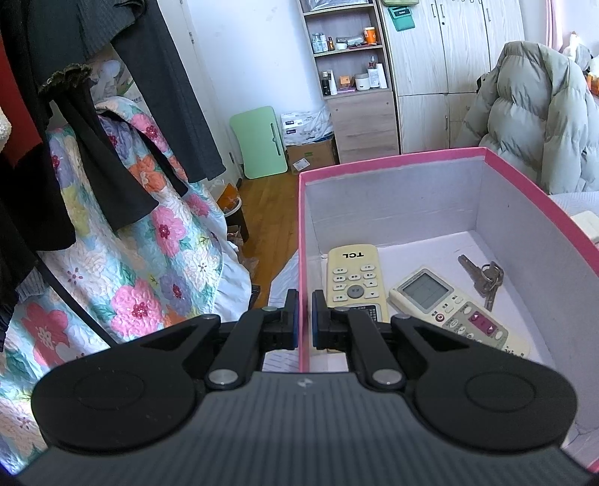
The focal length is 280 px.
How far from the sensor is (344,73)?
1.789m

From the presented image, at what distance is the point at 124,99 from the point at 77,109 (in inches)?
6.35

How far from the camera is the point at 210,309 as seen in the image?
934 millimetres

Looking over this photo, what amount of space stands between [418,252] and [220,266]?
0.834 meters

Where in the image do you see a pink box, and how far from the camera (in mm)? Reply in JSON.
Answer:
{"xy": [393, 164], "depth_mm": 254}

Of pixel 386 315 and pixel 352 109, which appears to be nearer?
pixel 386 315

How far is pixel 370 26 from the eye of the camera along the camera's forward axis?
5.062 feet

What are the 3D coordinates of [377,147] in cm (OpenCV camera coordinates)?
(52.8, -60.6, 190.0)

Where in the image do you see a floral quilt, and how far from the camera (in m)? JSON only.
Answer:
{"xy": [131, 269], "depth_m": 0.568}

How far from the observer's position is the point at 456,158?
244 mm

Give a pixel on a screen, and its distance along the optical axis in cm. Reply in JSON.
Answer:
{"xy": [426, 290], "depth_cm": 23.6}

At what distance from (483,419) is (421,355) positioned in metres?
0.027

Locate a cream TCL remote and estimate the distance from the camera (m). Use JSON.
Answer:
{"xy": [356, 279], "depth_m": 0.266}

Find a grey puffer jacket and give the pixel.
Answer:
[531,111]

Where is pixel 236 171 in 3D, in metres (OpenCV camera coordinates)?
(-0.576, -0.522, 2.331)

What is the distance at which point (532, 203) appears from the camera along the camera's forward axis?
176 mm

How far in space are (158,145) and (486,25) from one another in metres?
2.124

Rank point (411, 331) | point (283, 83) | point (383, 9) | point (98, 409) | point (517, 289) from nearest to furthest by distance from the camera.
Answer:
point (98, 409)
point (411, 331)
point (517, 289)
point (383, 9)
point (283, 83)

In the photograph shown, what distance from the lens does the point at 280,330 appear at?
0.302 feet

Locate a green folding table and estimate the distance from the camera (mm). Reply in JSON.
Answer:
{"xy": [261, 142], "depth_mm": 2237}

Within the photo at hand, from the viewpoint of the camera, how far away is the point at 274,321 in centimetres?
9.8

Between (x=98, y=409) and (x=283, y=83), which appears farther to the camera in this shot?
(x=283, y=83)

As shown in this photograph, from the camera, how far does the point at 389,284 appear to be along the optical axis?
271mm
